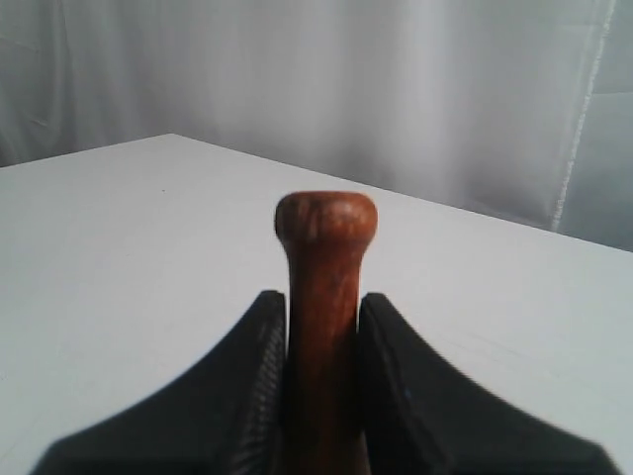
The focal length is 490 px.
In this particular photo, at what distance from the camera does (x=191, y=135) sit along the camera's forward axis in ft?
3.67

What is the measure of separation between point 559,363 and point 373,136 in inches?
19.22

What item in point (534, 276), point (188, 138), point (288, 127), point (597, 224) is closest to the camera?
point (534, 276)

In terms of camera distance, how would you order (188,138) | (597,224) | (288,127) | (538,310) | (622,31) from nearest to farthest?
(538,310), (622,31), (597,224), (288,127), (188,138)

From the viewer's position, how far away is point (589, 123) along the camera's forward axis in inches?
22.60

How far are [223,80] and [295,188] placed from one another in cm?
37.7

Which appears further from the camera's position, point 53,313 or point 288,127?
point 288,127

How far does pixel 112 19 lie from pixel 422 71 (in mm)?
854

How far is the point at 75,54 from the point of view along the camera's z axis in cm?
138.3

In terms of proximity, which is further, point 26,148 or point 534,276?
point 26,148

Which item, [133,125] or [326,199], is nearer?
[326,199]

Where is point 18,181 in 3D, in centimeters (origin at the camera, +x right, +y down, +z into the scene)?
(-47.3, -5.7, 78.3)

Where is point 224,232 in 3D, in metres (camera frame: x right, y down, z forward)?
(-0.110, 0.017, 0.583)

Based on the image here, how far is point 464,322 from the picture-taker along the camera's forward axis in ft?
1.33

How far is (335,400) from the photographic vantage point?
10.9cm

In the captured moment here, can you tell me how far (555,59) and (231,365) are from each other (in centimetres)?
60.3

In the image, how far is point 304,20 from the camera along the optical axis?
78.5 centimetres

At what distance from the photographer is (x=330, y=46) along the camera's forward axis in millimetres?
766

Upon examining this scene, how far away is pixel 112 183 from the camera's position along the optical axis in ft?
2.52

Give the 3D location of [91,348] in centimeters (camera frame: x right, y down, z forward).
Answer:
(-17.5, 10.3, 38.4)

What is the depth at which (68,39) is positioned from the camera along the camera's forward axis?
54.52 inches

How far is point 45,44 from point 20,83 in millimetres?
354

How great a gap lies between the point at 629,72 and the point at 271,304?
57.5 centimetres
